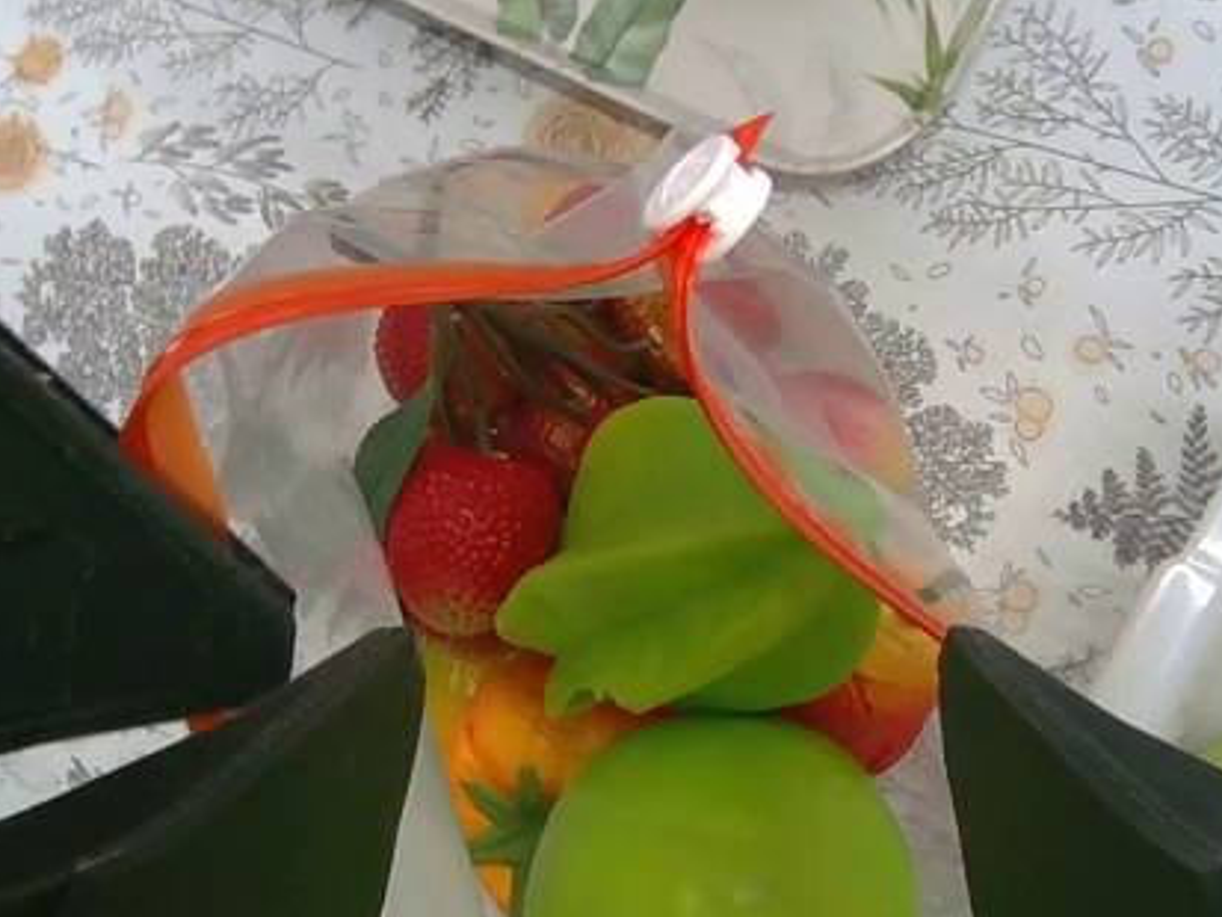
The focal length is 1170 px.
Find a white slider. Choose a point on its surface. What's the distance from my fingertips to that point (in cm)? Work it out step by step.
Where the fingertips would meet: pixel (676, 656), depth ~ 14.9 cm
White slider: pixel (708, 184), depth ~ 15.0 cm
Forward = object depth - fingertip depth = 15.0 - 14.9 = 0.1 cm
Right of the fingertips ~ 0.4 cm
Down from the fingertips ~ -6.1 cm
Distance = sqrt(forward**2 + right**2 + down**2) = sqrt(0.1**2 + 0.4**2 + (-6.1)**2) = 6.1 cm
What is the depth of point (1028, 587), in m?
0.36
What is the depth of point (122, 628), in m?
0.13
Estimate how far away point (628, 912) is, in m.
0.19
